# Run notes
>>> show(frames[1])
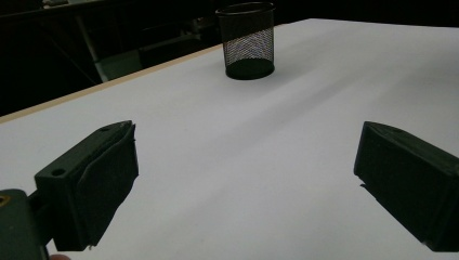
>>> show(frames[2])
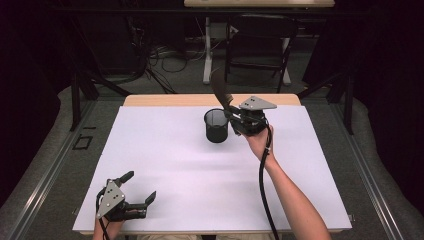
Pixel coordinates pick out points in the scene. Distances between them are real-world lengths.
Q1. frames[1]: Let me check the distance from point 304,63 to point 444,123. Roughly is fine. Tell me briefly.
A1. Around 225mm, point to point.

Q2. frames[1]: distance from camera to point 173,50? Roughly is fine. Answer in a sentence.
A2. It's roughly 1362mm from the lens.

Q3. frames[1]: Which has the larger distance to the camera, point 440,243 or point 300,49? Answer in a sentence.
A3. It's point 300,49.

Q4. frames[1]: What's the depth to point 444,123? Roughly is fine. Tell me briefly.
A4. Roughly 238mm.

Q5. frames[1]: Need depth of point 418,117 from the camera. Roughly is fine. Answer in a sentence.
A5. Its depth is about 252mm.

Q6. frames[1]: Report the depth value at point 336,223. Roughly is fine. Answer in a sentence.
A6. Its depth is about 163mm.

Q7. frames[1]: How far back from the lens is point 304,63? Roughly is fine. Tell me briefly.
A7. 414mm.

